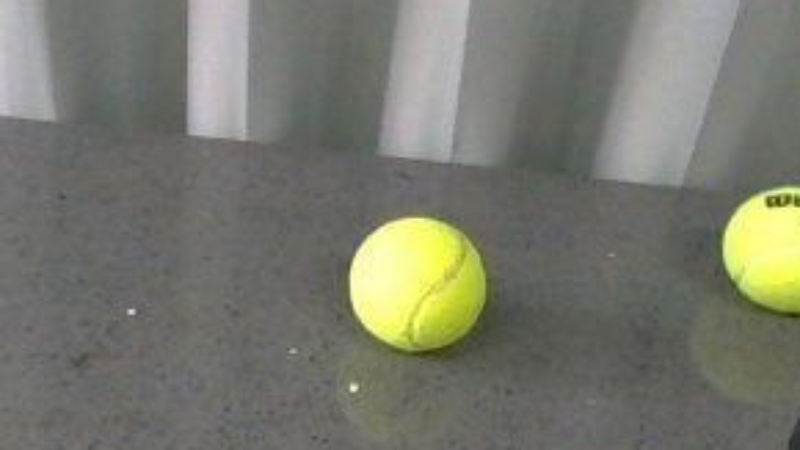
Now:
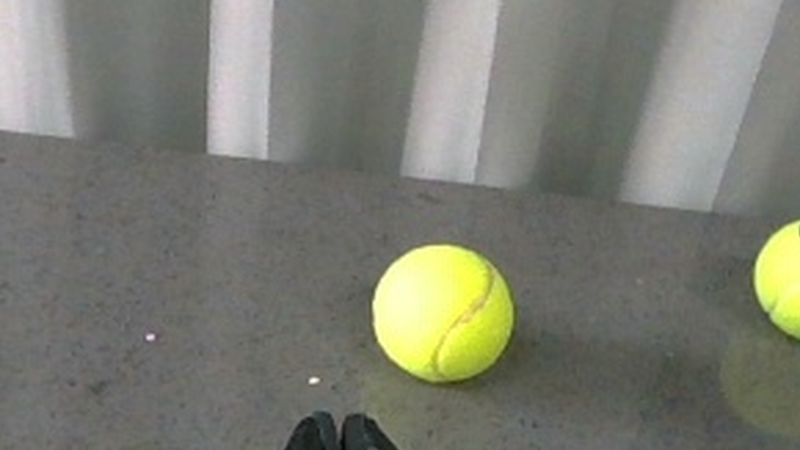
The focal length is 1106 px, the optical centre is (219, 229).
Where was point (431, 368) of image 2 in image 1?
[407, 338]
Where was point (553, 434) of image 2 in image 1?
[525, 401]
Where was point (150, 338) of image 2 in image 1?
[131, 312]
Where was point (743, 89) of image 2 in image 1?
[711, 66]
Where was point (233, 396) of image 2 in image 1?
[212, 367]
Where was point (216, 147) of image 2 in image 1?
[196, 128]
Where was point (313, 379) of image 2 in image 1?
[291, 350]
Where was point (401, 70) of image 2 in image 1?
[377, 51]
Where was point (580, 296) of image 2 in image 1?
[553, 269]
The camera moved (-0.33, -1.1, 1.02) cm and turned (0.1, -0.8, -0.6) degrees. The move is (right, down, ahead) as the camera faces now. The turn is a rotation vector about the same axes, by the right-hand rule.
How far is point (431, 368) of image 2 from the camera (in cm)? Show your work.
Match in image 1: (407, 338)
Lens distortion: small
Corrected for the turn = (407, 338) rotated by (-0.1, 0.8, 0.6) degrees = (422, 342)
Shift in y = 342 - 368 = -26 px
Pixels from centre = 342 - 229 = 113 px
Depth = (focal length * move down - pixels from centre * move ahead) / shift = (1106 * (-1.1) - 113 * 1.02) / (-26) = (-1216.6 - 115.26) / (-26) = -1331.86 / (-26) = 51.2 cm
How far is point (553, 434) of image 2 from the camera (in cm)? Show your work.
Match in image 1: (525, 401)
Lens distortion: small
Corrected for the turn = (525, 401) rotated by (-0.1, 0.8, 0.6) degrees = (540, 407)
Shift in y = 407 - 434 = -27 px
Pixels from centre = 407 - 229 = 178 px
Depth = (focal length * move down - pixels from centre * move ahead) / shift = (1106 * (-1.1) - 178 * 1.02) / (-27) = (-1216.6 - 181.56) / (-27) = -1398.16 / (-27) = 51.8 cm
